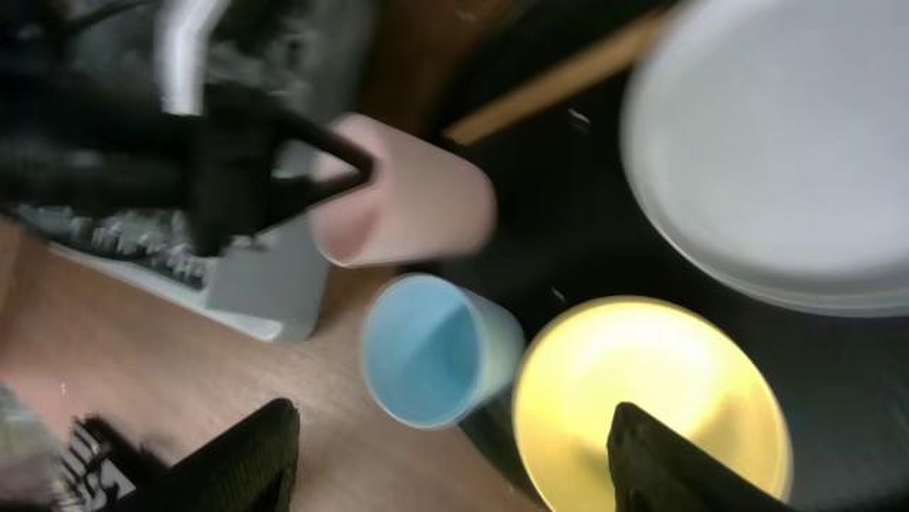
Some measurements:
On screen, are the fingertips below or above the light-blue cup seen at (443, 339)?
Below
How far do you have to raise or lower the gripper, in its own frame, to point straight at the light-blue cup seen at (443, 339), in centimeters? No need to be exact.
10 centimeters down
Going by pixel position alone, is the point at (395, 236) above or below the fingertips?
Above
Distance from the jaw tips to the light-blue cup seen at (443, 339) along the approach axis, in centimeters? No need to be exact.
17 centimeters
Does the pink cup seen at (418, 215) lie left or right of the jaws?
Left
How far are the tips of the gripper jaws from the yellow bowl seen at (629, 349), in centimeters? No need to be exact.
19 centimeters
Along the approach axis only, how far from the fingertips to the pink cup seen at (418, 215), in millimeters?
167 millimeters
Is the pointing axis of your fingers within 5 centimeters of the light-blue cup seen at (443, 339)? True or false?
False
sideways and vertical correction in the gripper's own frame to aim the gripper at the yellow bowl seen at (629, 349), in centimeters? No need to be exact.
10 centimeters right, 8 centimeters down
